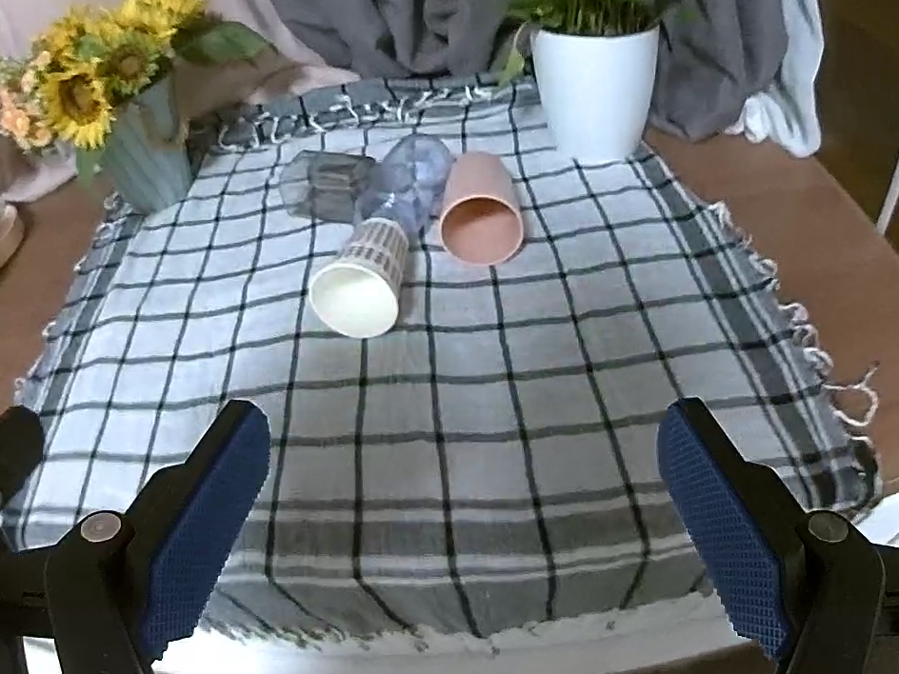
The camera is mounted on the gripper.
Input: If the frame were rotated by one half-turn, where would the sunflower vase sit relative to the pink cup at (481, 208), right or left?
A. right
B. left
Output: A
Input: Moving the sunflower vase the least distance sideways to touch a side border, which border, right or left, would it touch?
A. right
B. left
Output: B
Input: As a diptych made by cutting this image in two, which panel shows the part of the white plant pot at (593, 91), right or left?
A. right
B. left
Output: A
